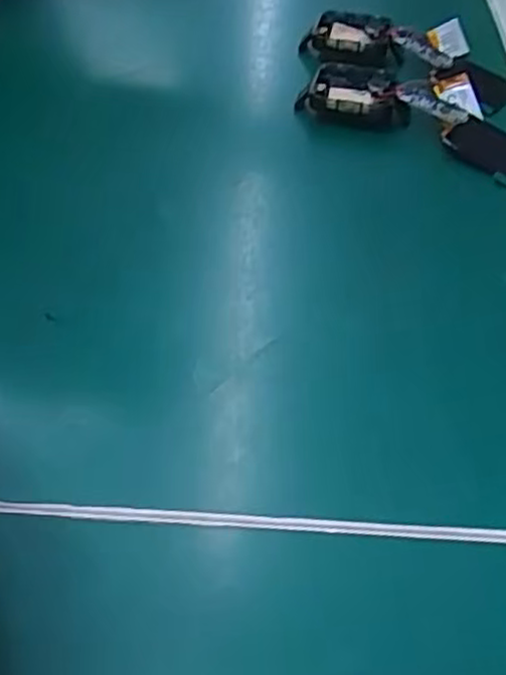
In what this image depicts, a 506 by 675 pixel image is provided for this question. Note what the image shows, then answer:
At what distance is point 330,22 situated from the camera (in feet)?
1.268

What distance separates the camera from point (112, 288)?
0.490 metres

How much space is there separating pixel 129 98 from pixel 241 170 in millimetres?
78

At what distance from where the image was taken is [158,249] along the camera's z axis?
47.5 centimetres

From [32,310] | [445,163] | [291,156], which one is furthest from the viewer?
[32,310]

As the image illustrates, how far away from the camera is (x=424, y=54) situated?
14.67 inches

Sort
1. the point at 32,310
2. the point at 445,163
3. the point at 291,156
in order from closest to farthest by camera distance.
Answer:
the point at 445,163
the point at 291,156
the point at 32,310

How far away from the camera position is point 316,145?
1.220ft

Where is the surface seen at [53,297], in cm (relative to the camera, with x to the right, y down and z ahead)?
(-13.5, -2.7, 49.2)

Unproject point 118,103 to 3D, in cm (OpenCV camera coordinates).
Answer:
(-8.0, -13.8, 42.3)

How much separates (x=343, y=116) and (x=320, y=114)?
0.037 feet

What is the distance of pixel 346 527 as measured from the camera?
22.2cm

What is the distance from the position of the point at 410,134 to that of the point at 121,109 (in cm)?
17.7

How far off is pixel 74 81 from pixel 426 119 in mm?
207

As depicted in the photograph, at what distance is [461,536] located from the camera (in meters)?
0.220

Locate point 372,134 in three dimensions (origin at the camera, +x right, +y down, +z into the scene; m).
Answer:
(0.058, -0.099, 0.352)

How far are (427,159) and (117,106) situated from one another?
188 millimetres

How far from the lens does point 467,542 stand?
8.62 inches

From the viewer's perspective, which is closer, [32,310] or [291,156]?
[291,156]

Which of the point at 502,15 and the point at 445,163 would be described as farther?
the point at 502,15

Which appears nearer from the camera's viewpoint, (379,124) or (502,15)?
(379,124)

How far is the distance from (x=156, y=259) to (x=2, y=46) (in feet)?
0.516

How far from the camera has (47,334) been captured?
1.629 feet
